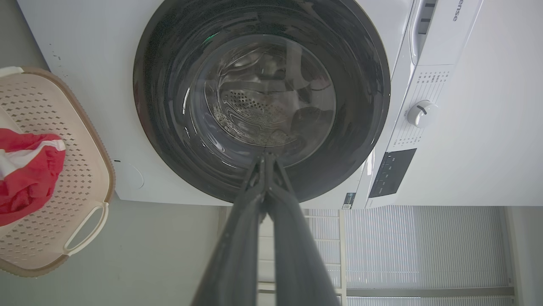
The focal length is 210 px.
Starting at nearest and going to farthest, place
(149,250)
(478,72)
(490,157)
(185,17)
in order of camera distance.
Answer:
(185,17), (478,72), (490,157), (149,250)

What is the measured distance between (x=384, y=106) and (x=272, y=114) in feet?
0.779

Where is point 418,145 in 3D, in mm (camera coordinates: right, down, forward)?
(363, -3, 499)

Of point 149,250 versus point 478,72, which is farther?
point 149,250

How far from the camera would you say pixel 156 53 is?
14.35 inches

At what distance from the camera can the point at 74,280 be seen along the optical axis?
0.511 m

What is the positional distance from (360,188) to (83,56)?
700 mm

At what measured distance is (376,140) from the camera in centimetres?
43.0

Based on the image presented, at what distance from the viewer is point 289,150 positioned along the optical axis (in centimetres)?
51.8

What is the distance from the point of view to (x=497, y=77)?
41.0 centimetres

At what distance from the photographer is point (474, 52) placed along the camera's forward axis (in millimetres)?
385

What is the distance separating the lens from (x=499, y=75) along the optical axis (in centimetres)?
40.7

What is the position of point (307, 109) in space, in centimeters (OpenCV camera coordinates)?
(8.3, -8.2, 46.5)

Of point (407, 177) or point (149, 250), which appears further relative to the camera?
point (149, 250)

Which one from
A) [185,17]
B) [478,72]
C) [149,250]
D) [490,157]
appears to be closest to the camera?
[185,17]

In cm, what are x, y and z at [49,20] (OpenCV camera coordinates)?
(-41.8, -24.1, 36.7)

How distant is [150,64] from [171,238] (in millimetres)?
899

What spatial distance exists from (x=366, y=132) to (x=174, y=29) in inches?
15.65

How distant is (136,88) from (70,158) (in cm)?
22.4

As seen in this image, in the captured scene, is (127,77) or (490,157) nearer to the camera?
(127,77)

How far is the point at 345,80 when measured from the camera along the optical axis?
38.4cm

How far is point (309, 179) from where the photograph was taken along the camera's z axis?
0.500 meters

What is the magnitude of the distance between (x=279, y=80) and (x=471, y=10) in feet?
1.196
